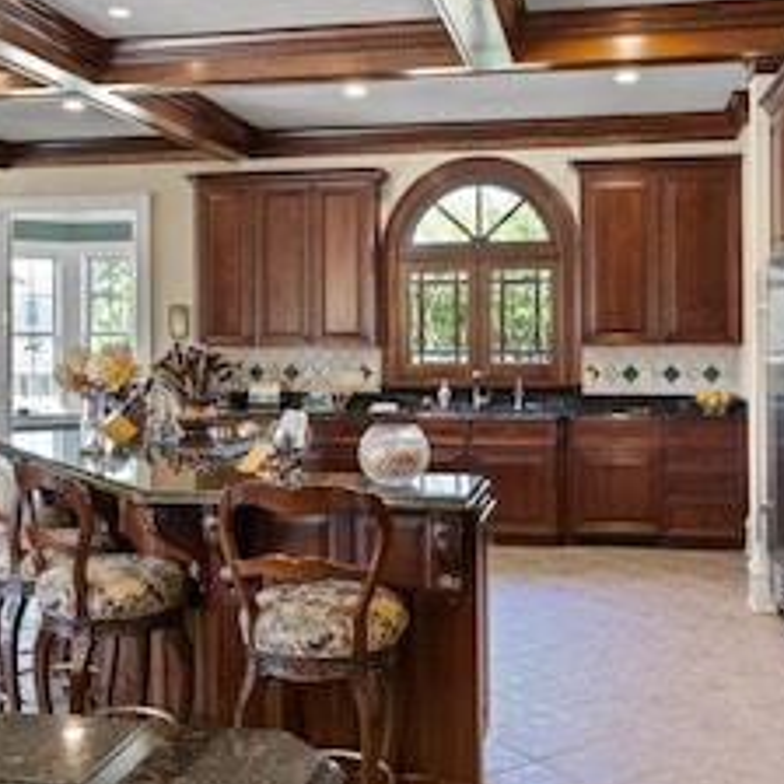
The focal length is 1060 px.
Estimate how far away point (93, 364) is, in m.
4.70
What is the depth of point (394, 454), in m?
3.36
